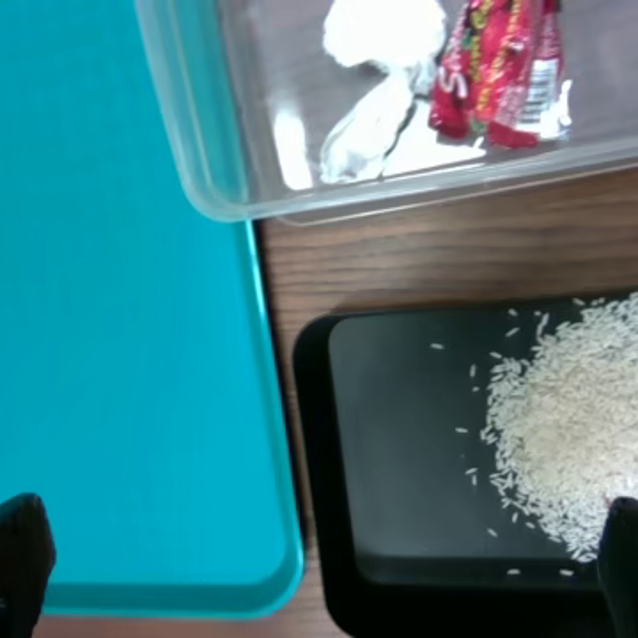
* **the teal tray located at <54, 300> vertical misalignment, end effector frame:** Down by 2.9 inches
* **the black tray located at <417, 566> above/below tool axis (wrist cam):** Down by 8.2 inches
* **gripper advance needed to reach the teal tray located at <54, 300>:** 10.5 inches
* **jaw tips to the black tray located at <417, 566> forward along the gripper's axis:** 7.1 inches
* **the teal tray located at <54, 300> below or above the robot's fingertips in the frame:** Above
